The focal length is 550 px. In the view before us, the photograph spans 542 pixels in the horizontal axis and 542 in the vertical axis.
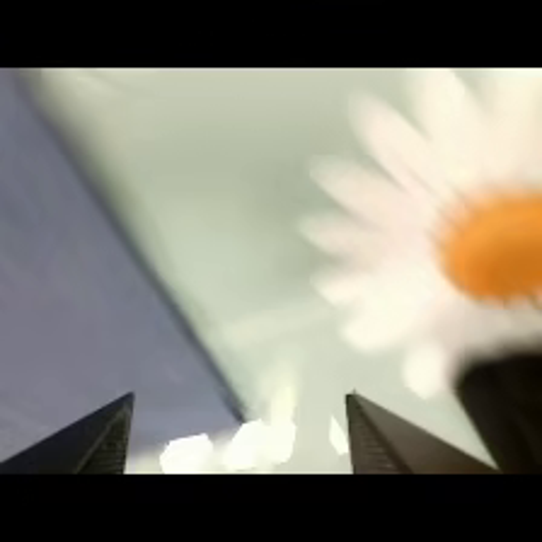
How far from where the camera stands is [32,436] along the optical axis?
384 mm

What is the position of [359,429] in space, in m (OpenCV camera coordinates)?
(0.040, 0.041, 0.179)

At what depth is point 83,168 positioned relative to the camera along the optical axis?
249mm

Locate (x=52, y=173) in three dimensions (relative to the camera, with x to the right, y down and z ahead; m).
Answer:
(-0.085, -0.059, 0.257)

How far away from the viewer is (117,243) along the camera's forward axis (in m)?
0.27

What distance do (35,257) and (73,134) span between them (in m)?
0.08

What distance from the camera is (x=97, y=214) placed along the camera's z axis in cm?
26.1

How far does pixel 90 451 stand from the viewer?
149 millimetres

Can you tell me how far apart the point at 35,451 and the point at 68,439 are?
10 mm

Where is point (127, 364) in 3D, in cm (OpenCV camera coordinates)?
(-6.1, 3.6, 31.5)

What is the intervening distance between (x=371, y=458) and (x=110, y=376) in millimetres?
191

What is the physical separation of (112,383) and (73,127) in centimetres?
15.1

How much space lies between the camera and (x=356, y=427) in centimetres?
18.2

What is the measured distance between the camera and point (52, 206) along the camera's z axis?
0.877 feet

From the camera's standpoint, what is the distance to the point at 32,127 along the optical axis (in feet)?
0.81

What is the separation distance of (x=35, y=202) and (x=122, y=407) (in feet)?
0.45

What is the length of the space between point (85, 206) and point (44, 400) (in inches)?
6.00

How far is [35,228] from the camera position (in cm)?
27.8
